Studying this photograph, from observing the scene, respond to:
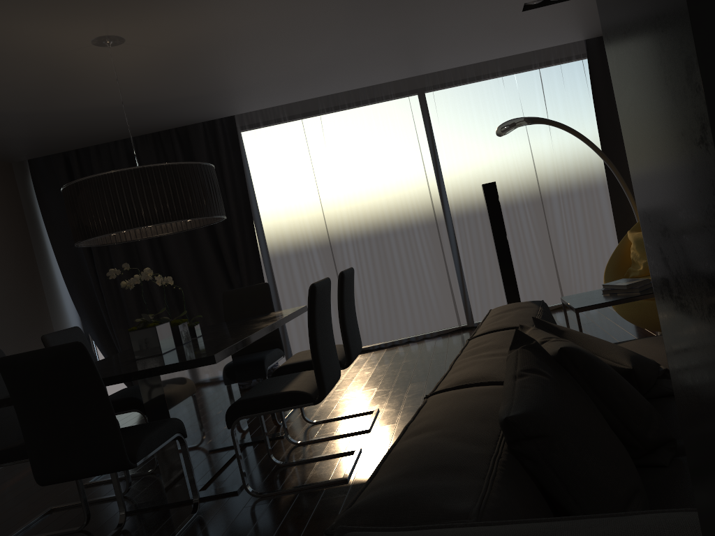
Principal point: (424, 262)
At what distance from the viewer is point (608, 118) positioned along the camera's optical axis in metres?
5.90

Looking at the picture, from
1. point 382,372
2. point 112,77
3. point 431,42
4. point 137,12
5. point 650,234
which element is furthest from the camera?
point 382,372

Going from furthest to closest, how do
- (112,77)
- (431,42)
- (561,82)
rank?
(561,82)
(431,42)
(112,77)

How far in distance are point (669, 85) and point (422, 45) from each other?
486 cm

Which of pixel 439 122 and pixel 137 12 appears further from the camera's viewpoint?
pixel 439 122

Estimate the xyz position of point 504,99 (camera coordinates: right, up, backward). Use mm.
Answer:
(802, 1638, -6190)

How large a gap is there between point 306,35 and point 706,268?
416 cm

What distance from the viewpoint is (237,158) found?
19.6 ft

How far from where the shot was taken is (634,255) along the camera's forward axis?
15.2ft

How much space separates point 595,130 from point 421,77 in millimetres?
1828

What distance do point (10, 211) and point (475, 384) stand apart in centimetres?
550

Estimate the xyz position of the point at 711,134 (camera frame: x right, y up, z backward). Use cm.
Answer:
(9, 4, -18)

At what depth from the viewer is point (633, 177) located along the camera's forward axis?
0.89 ft

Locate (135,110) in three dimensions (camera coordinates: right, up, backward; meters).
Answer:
(-2.28, 1.20, -4.85)

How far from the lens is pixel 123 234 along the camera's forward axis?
3344mm

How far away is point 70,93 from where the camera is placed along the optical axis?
13.6ft

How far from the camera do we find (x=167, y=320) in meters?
3.22

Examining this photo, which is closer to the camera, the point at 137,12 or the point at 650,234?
the point at 650,234

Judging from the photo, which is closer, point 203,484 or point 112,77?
point 203,484

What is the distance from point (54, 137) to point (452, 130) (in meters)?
3.56

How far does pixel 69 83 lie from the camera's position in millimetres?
3944

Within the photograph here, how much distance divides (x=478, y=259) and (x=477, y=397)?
480 cm

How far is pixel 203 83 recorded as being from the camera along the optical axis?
4537mm
